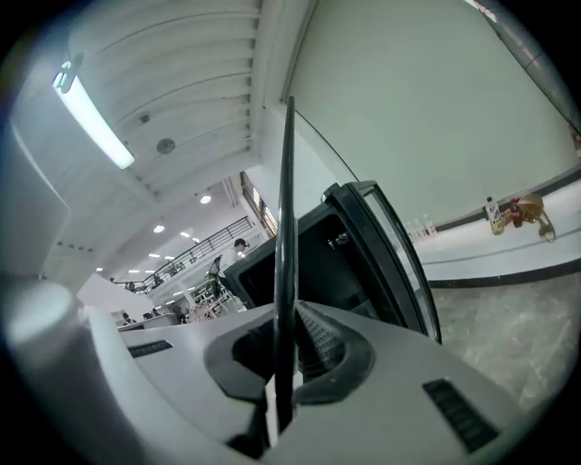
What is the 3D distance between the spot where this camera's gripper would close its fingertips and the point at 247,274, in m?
0.306

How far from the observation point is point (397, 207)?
1150 millimetres

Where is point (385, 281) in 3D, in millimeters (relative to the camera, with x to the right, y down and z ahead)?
(221, 114, 287)

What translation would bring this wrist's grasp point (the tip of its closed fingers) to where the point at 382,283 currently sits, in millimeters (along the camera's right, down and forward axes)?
(233, 74, 196)

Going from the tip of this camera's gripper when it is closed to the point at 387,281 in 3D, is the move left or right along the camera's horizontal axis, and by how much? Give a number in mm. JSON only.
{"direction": "right", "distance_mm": 229}

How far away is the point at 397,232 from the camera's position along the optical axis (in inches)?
20.59

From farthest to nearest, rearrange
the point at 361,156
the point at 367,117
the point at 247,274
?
the point at 361,156 > the point at 367,117 > the point at 247,274

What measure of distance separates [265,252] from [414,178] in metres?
1.302

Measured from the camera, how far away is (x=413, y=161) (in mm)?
816

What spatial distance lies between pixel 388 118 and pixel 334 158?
0.679 metres

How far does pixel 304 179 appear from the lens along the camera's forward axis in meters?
1.770

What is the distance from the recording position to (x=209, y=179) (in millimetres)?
2235

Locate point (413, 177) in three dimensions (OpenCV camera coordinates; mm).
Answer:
(1000, -468, 884)

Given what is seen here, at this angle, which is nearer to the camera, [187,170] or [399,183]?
[399,183]

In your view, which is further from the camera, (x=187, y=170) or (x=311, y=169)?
(x=187, y=170)

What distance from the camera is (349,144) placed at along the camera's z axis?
1.217m

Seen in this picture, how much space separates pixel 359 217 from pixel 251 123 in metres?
2.580

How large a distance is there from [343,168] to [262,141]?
61.95 inches

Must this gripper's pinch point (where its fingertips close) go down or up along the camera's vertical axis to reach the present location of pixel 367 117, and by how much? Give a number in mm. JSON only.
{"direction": "up", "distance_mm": 1064}

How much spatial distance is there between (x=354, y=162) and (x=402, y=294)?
1.414 m

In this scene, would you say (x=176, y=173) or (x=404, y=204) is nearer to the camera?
(x=404, y=204)

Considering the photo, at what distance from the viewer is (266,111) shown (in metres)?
1.568

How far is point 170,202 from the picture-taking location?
1982 millimetres

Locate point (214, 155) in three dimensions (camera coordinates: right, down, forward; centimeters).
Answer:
(-141.8, -141.2, 210.5)

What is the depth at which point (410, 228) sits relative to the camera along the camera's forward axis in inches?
43.78

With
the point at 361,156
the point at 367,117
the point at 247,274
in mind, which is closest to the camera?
the point at 247,274

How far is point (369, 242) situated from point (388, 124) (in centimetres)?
120.3
